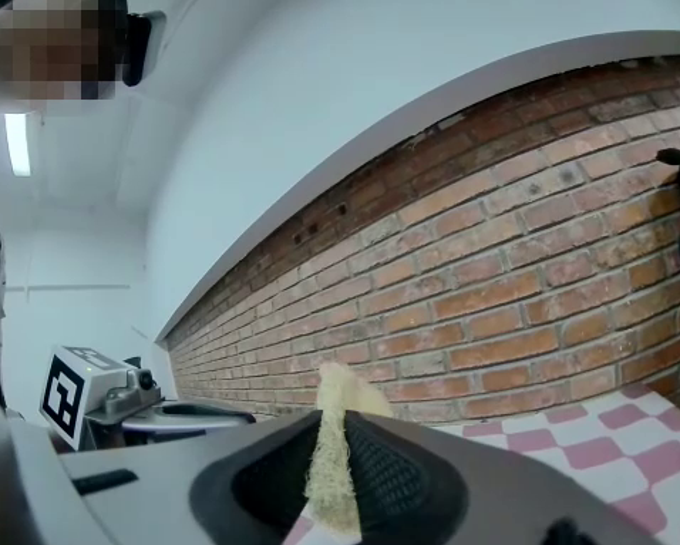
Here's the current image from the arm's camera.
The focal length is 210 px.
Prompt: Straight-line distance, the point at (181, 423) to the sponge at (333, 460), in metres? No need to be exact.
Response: 0.13 metres.

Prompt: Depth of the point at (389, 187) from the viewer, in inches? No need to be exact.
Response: 22 inches.

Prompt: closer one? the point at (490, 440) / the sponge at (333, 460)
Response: The sponge at (333, 460).

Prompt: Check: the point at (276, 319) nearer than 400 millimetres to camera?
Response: Nope.

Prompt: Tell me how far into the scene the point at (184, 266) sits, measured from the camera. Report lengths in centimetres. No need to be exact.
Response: 112 centimetres.

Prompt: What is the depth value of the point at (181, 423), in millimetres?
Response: 114 millimetres.

